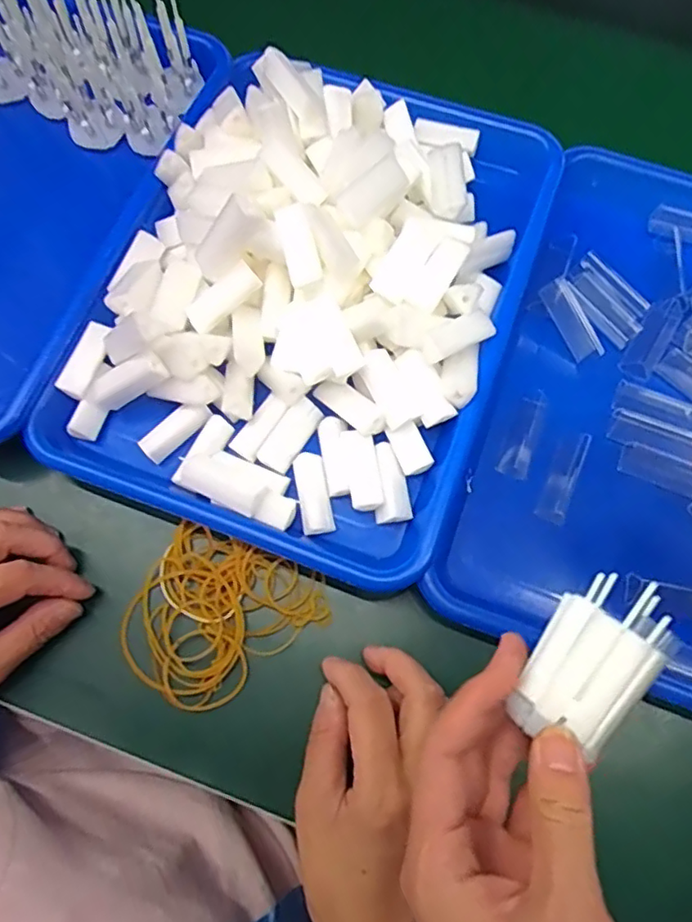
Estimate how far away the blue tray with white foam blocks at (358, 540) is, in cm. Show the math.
Edge pixels: (385, 84), (214, 528)
Actual span ≈ 29.0 cm
Span in pixels = sqrt((385 - 214)^2 + (528 - 84)^2) = 476 px
Focal length ≈ 620 px
Depth = focal length * actual span / span in pixels = 620 * 29.0 / 476 = 37.8 cm
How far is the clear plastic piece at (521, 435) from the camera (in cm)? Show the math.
Edge pixels: (539, 391), (510, 477)
Actual span ≈ 5.6 cm
Span in pixels = sqrt((539 - 510)^2 + (477 - 391)^2) = 91 px
Depth = focal length * actual span / span in pixels = 620 * 5.6 / 91 = 38.2 cm
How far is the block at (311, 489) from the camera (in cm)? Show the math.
Edge pixels: (306, 452), (320, 534)
Actual span ≈ 4.9 cm
Span in pixels = sqrt((320 - 306)^2 + (534 - 452)^2) = 83 px
Depth = focal length * actual span / span in pixels = 620 * 4.9 / 83 = 36.6 cm
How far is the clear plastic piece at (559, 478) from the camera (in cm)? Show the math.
Edge pixels: (579, 433), (549, 522)
Actual span ≈ 5.6 cm
Span in pixels = sqrt((579 - 549)^2 + (522 - 433)^2) = 94 px
Depth = focal length * actual span / span in pixels = 620 * 5.6 / 94 = 36.9 cm
